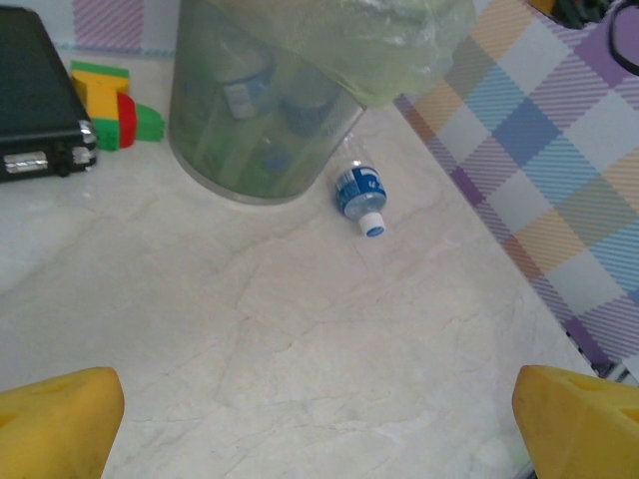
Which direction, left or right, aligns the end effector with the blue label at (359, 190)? Right.
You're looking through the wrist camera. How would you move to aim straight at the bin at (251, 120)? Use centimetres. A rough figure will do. 6 centimetres to the left / 1 centimetre up.
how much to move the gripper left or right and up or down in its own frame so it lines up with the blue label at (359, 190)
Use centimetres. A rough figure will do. It's 6 centimetres to the right and 9 centimetres down.
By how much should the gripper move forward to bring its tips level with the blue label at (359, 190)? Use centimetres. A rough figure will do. 43 centimetres.
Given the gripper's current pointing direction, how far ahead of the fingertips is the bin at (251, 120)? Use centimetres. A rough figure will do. 34 centimetres.
